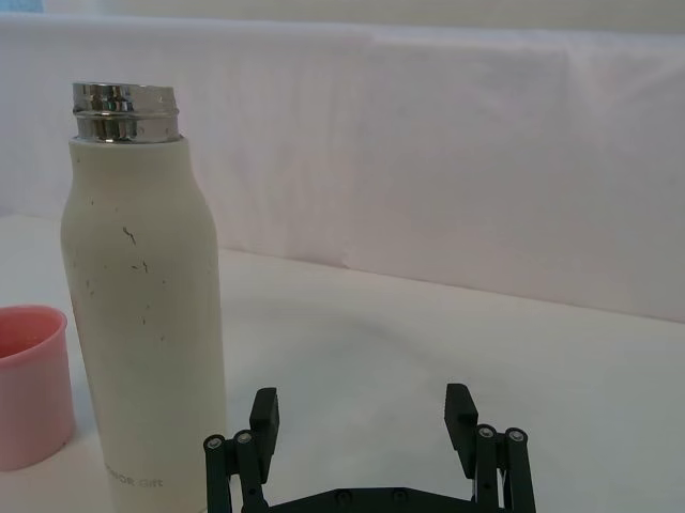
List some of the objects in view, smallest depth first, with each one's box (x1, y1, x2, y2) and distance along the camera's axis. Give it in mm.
white metal bottle: [61, 83, 226, 513]; 172 mm
pink plastic cup: [0, 306, 75, 471]; 252 mm

